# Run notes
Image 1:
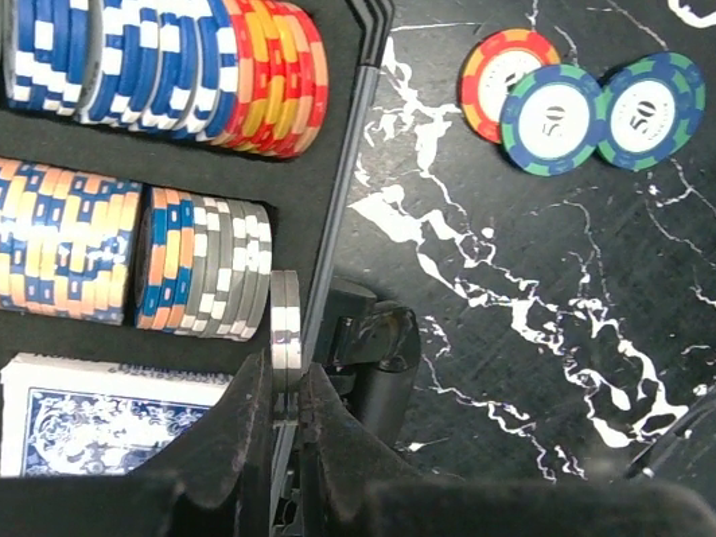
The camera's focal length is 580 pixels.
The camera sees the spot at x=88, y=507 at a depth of 3 centimeters.
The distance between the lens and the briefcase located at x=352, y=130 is 16 centimeters.
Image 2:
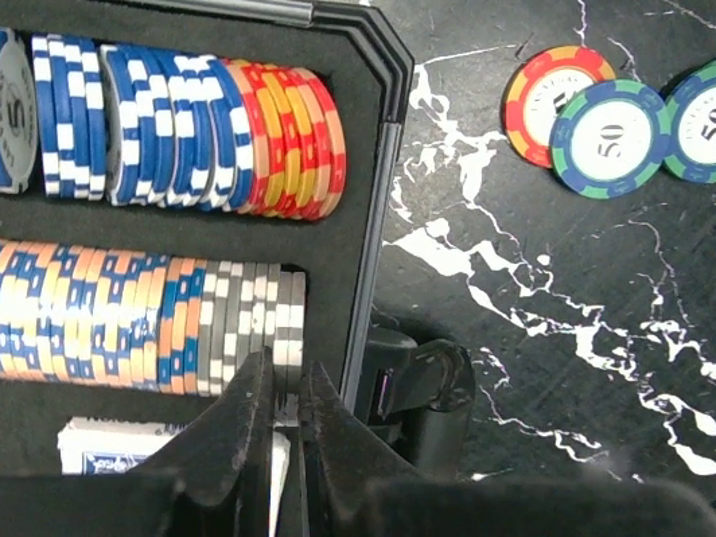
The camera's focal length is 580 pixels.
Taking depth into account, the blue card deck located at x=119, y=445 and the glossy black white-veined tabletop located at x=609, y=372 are 19 centimeters apart.
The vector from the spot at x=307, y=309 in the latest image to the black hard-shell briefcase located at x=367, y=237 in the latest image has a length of 3 centimeters.
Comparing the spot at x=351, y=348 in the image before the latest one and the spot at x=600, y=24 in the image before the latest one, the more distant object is the spot at x=600, y=24 in the image before the latest one.
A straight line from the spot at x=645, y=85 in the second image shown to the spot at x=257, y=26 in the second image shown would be 13 centimeters long.
